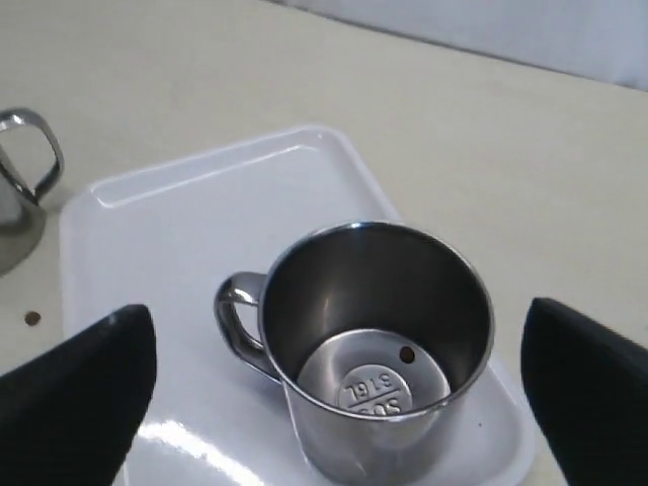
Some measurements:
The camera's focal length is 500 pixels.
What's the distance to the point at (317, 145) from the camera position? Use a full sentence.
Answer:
In camera coordinates, the point at (317, 145) has a depth of 36.1 centimetres.
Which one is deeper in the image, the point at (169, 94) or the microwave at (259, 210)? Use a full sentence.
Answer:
I don't see any microwave in this image.
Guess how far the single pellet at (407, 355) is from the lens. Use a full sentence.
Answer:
The single pellet at (407, 355) is at a depth of 24.5 centimetres.
